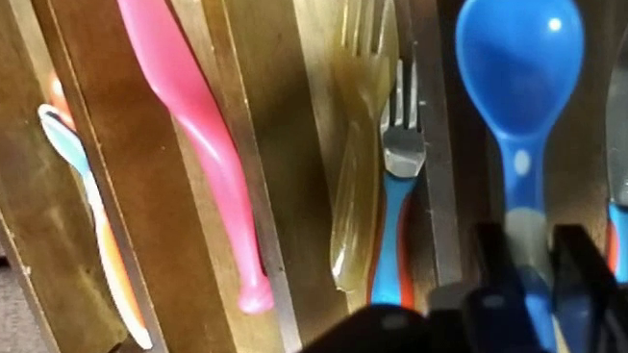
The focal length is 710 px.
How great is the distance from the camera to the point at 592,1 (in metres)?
0.210

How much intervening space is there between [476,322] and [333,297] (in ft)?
0.627

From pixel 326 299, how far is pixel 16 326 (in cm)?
80.5

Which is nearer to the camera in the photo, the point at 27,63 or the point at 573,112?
the point at 573,112

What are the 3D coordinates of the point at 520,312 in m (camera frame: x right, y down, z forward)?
(0.036, 0.024, 0.120)

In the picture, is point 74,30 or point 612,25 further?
point 74,30

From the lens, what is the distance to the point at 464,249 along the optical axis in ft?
0.764

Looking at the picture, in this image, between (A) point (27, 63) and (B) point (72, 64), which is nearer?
(B) point (72, 64)

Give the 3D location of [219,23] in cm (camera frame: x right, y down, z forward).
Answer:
(-2.9, -4.9, 23.3)

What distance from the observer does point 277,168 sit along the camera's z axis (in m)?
0.263

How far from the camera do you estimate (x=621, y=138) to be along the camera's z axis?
0.211m

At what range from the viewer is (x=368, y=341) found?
0.113 m

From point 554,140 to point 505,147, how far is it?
9.3cm

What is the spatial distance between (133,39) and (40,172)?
0.381ft

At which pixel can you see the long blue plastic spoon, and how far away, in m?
[523,131], 0.154 m

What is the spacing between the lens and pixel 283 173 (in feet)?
0.875

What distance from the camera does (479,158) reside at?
23.1 centimetres

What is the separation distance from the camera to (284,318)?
0.936 feet
